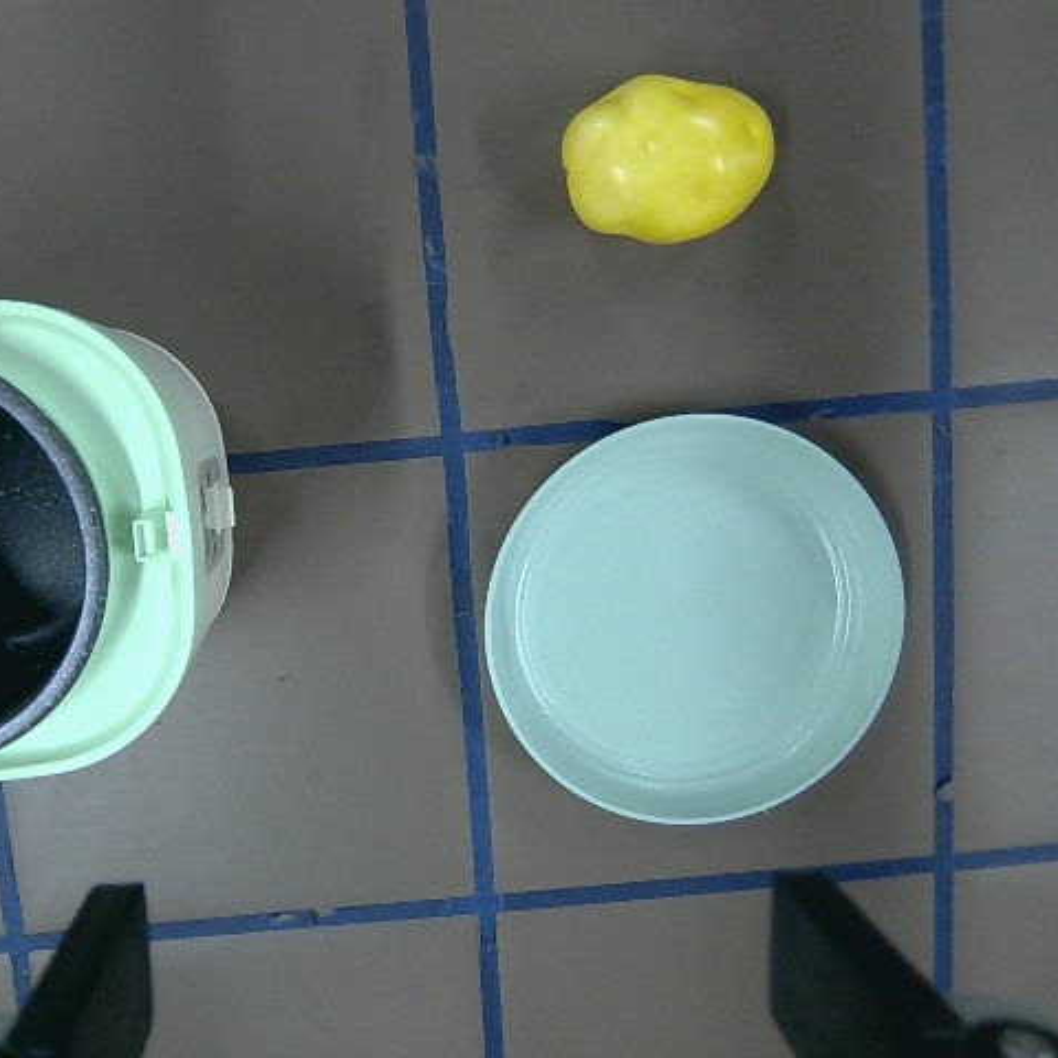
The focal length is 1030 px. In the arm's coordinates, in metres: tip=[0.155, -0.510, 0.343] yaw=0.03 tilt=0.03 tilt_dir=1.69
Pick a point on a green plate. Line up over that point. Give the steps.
Green plate: at (697, 605)
Going straight down, the gripper lands at: (405, 586)
Error right in the picture: about 0.144 m
Error up in the picture: about -0.011 m
Picture right, in the arm's axes = (cos(yaw), sin(yaw)) = (cos(0.03), sin(0.03)) = (1.000, 0.030)
Picture up, in the arm's axes = (-sin(yaw), cos(yaw)) = (-0.030, 1.000)
Move = error right * picture right + error up * picture up = 0.144 * (1.000, 0.030) + (-0.011) * (-0.030, 1.000) = (0.144, -0.007) m
Target = tip + move = (0.155, -0.510) + (0.144, -0.007) = (0.299, -0.517) m
Length of the move = sqrt(0.144^2 + (-0.007)^2) = 0.144 m
Lined up before moving (within 0.02 m)? 0.144 >= 0.02, so no
